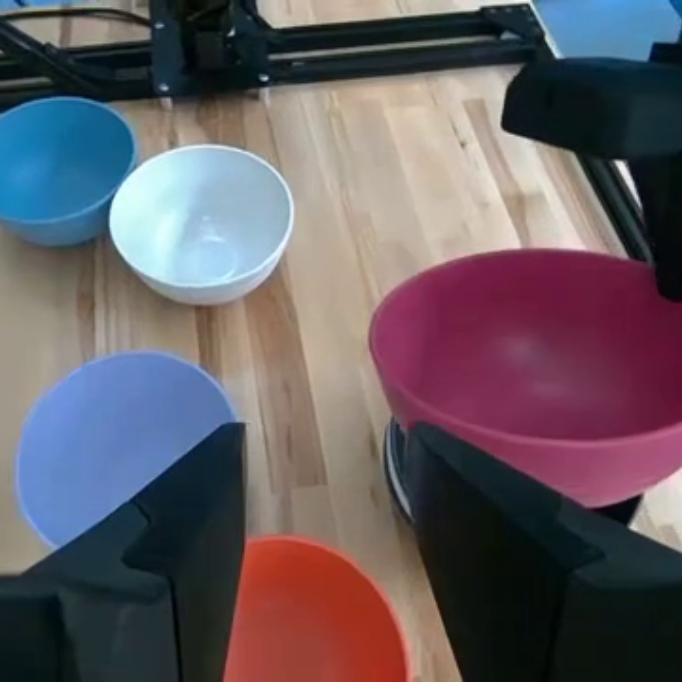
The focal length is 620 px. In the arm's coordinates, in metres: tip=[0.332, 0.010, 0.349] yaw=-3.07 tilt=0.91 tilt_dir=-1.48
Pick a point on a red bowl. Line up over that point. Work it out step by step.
Red bowl: pixel (580, 376)
Where the gripper would land: (298, 643)
Offset right in the image: about 0.147 m
Offset up in the image: about 0.114 m
Image right, in the arm's axes = (cos(yaw), sin(yaw)) = (cos(-3.07), sin(-3.07)) = (-0.997, -0.072)
Image up, in the arm's axes = (-sin(yaw), cos(yaw)) = (0.072, -0.997)
Move = offset right * image right + offset up * image up = 0.147 * (-0.997, -0.072) + 0.114 * (0.072, -0.997) = (-0.138, -0.124) m
Goal = tip + move = (0.332, 0.010) + (-0.138, -0.124) = (0.194, -0.114) m
Distance to move = sqrt((-0.138)^2 + (-0.124)^2) = 0.186 m
Lined up to begin with (within 0.02 m)? 0.186 >= 0.02, so no
